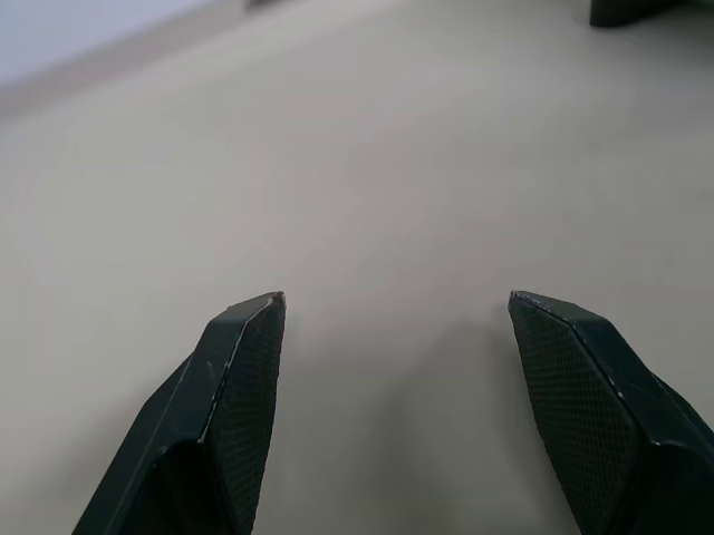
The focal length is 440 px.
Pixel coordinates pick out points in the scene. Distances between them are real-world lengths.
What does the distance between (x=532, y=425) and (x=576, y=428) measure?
0.067ft

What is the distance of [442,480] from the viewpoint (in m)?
0.088

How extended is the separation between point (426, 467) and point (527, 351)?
0.105ft

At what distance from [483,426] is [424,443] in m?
0.013

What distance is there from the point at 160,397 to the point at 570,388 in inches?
2.57

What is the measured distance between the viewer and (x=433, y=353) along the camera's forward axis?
0.357 feet

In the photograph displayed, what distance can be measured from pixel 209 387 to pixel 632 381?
0.062 metres

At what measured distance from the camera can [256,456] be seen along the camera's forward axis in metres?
0.075

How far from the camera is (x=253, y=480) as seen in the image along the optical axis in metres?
0.073

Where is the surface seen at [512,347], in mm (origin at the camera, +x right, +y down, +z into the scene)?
(37, 19, 104)

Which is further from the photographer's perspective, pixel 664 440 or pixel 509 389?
pixel 509 389

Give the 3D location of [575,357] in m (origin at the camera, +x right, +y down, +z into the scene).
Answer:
(0.036, 0.015, 0.072)

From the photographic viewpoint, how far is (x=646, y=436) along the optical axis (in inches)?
2.26

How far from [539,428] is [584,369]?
23mm

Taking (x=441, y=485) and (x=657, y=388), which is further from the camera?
(x=441, y=485)

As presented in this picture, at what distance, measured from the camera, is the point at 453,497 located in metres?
0.085

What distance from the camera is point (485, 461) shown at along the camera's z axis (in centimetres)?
8.8

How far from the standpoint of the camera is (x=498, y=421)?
0.093m

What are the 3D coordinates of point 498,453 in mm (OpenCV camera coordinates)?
(29, 38, 89)

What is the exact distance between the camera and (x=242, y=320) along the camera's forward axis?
0.078 m
